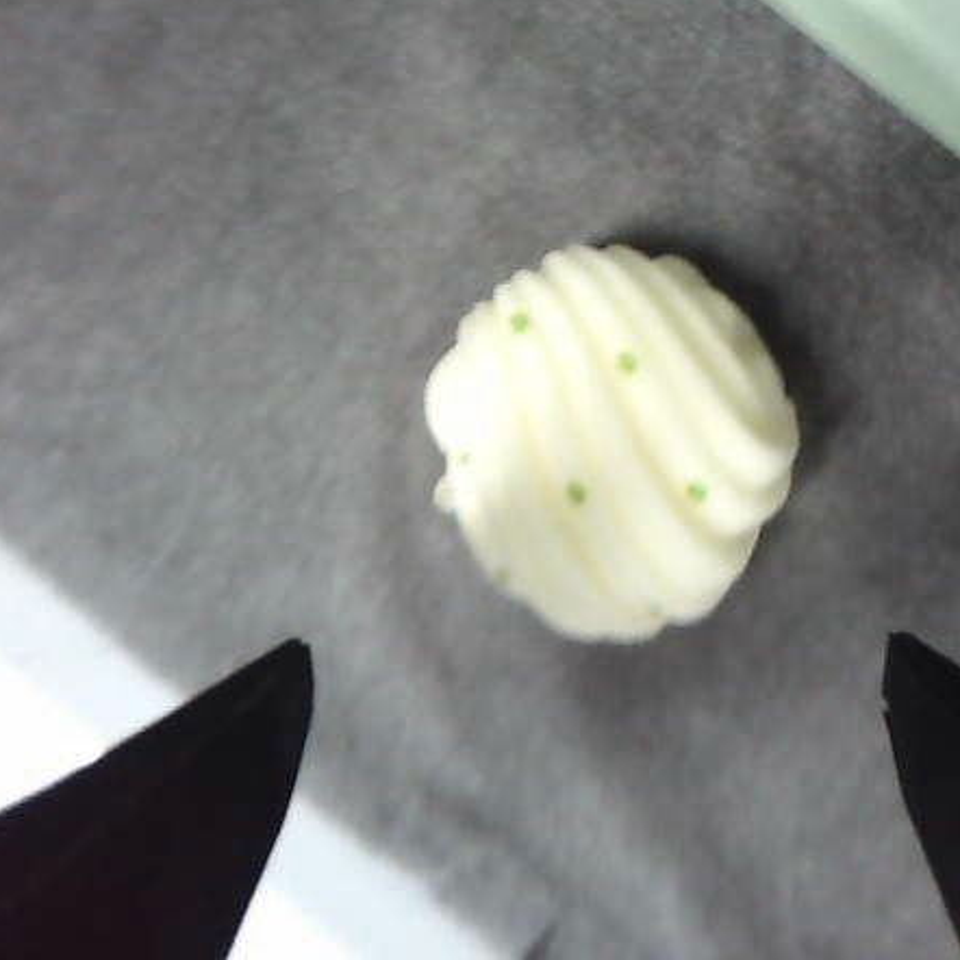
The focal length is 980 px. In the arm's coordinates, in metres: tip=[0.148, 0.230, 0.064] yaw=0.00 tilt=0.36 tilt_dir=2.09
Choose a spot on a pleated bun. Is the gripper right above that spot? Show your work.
Pleated bun: at (613, 441)
Where the gripper would land: (624, 636)
Error right in the image ≈ -0.001 m
Error up in the image ≈ 0.028 m
Image right, in the arm's axes = (cos(yaw), sin(yaw)) = (cos(0.00), sin(0.00)) = (1.000, 0.000)
Image up, in the arm's axes = (-sin(yaw), cos(yaw)) = (0.000, 1.000)
Move = error right × image right + error up × image up = -0.001 × (1.000, 0.000) + 0.028 × (0.000, 1.000) = (-0.001, 0.028) m
New position = tip + move = (0.148, 0.230) + (-0.001, 0.028) = (0.147, 0.258) m
Distance to move = √((-0.001)² + 0.028²) = 0.028 m
Lined up (within 0.02 m)? 0.028 ≥ 0.02, so no
